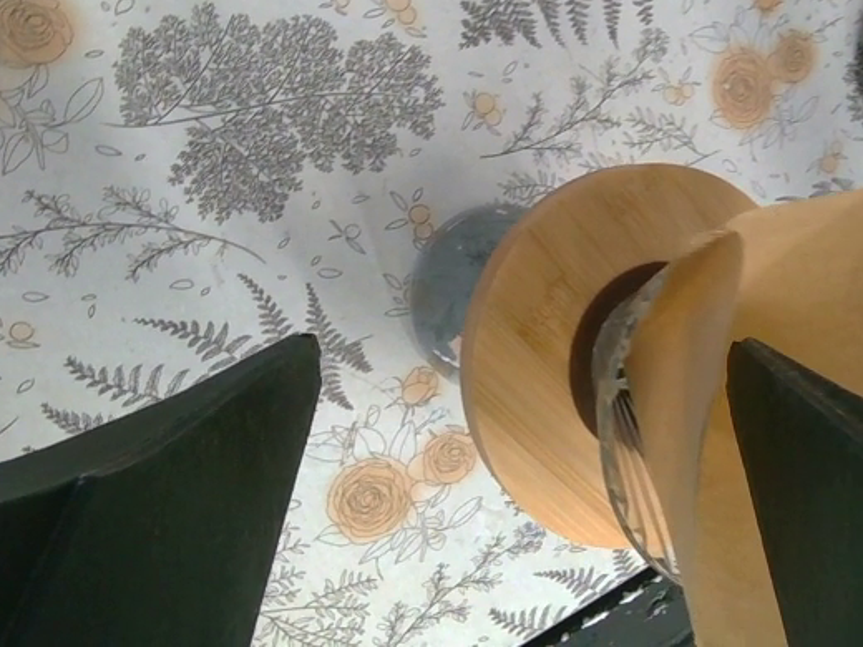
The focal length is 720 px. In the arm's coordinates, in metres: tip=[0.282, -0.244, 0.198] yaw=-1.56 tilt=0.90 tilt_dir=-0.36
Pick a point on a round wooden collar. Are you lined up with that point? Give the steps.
Round wooden collar: pixel (616, 223)
Going straight down, the gripper lands at: (352, 276)
Gap right in the image ≈ 0.049 m
Gap up in the image ≈ 0.025 m
Image right, in the arm's axes = (cos(yaw), sin(yaw)) = (cos(-1.56), sin(-1.56)) = (0.011, -1.000)
Image up, in the arm's axes = (-sin(yaw), cos(yaw)) = (1.000, 0.011)
Move = gap right × image right + gap up × image up = 0.049 × (0.011, -1.000) + 0.025 × (1.000, 0.011) = (0.026, -0.049) m
Goal = tip + move = (0.282, -0.244) + (0.026, -0.049) = (0.308, -0.293) m
Distance to move = √(0.026² + (-0.049)²) = 0.055 m
Lined up (within 0.02 m)? 0.055 ≥ 0.02, so no
